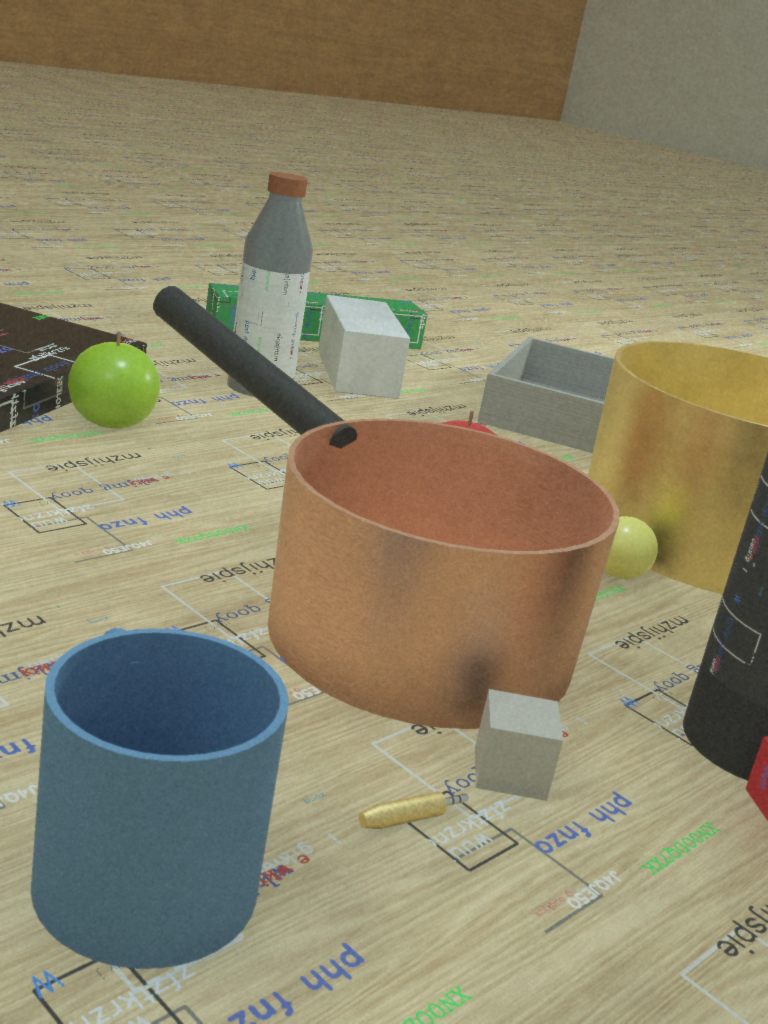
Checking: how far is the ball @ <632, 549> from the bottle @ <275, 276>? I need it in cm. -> 37.0cm
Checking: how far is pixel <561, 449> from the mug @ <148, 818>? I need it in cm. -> 66.0cm
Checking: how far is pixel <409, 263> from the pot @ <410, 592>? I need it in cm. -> 111.2cm
